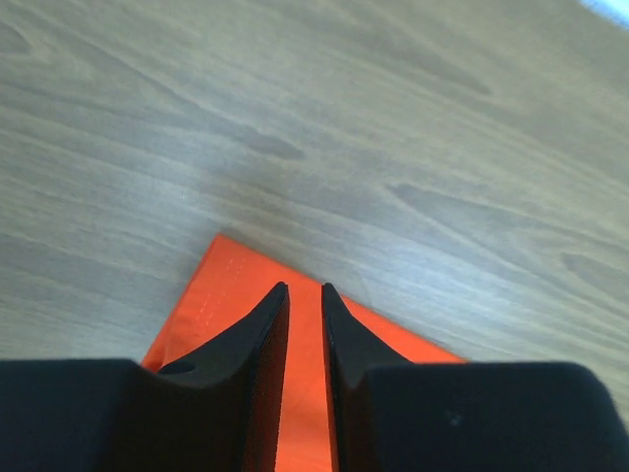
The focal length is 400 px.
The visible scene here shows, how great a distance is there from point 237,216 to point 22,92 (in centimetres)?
11.3

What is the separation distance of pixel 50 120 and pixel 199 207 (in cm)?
7.8

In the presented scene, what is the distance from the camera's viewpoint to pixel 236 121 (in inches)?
8.10

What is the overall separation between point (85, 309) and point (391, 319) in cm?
16.2

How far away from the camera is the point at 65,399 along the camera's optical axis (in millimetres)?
32

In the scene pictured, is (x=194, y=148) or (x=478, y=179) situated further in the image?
(x=478, y=179)

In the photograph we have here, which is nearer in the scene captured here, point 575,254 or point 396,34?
point 396,34

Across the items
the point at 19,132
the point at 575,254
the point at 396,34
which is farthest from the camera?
the point at 575,254

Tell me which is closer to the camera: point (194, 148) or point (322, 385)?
point (194, 148)

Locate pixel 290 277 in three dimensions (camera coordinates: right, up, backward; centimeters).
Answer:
(-1.3, -2.2, -21.7)

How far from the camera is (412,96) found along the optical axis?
0.726 ft

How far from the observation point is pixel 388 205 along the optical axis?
0.225 meters

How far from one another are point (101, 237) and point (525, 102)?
245mm

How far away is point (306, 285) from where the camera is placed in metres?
0.219

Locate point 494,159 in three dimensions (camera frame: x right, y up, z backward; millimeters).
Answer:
(105, 45, -234)

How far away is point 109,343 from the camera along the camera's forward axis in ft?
0.671

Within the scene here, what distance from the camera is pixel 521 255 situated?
24.3 centimetres

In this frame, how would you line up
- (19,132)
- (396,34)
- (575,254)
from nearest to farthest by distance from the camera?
(19,132), (396,34), (575,254)

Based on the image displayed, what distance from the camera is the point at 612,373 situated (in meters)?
0.263

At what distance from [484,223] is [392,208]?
5.8cm

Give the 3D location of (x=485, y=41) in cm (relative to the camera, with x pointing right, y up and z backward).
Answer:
(9.6, 10.9, -22.6)

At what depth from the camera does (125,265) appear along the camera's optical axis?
0.202m

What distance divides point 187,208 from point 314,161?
0.229 feet
